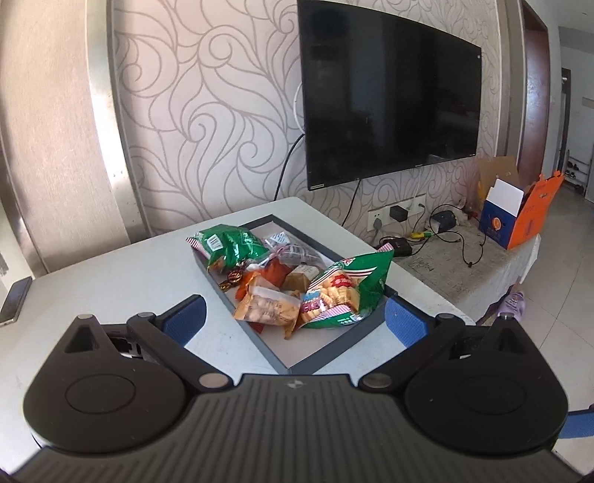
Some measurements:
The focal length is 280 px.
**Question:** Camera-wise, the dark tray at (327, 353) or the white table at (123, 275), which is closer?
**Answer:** dark tray

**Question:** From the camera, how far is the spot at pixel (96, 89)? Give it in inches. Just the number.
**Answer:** 16.8

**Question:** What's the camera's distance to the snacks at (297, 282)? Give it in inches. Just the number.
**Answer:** 15.3

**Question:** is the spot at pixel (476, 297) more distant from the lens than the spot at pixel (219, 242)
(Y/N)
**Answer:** Y

